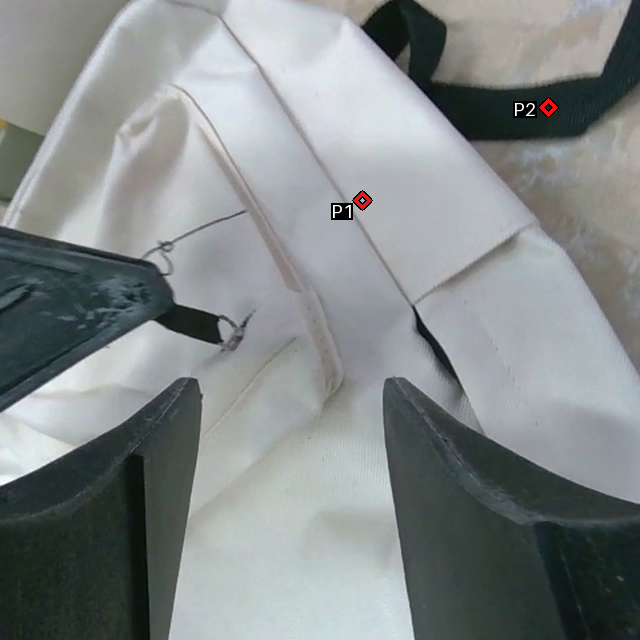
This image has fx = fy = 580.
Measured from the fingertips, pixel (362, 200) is 10.6 centimeters away.
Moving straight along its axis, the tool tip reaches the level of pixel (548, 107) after 14.8 centimeters.
